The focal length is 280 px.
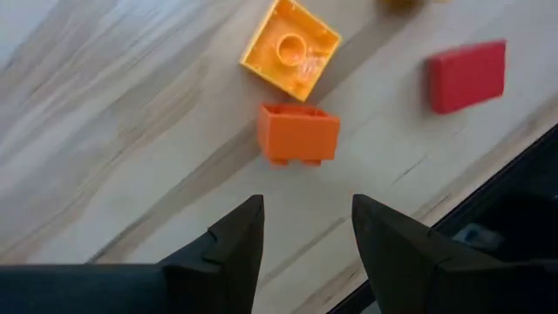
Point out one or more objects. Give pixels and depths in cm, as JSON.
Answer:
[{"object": "orange brick", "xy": [297, 133], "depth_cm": 11.8}]

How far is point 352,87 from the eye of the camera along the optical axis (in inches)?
6.08

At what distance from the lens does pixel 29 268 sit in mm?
36

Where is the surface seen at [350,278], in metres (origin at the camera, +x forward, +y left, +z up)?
(0.204, -0.050, -0.086)

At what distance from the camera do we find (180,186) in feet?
0.491

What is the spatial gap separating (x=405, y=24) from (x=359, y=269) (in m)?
0.161

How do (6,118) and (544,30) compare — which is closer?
(6,118)

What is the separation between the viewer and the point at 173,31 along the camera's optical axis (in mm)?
125

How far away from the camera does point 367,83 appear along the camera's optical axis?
0.156 metres

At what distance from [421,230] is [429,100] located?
121mm

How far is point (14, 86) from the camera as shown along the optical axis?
11.7 cm

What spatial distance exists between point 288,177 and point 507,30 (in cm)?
15.8

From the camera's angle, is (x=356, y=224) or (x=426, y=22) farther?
(x=426, y=22)

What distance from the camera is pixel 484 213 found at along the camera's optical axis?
0.204 m

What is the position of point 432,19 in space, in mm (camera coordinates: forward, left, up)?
(152, -82, 76)

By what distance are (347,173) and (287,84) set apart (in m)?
0.073

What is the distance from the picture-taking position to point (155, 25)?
122 mm
